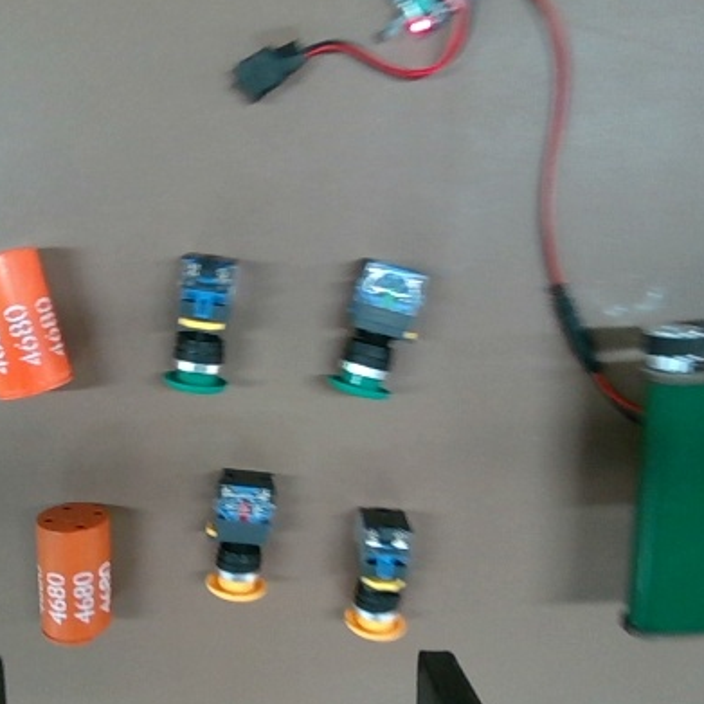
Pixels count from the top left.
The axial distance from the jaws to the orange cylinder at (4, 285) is 230 millimeters.
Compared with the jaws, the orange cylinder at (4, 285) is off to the left.
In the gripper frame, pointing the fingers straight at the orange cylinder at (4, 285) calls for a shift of 131 millimeters left and 109 millimeters up.
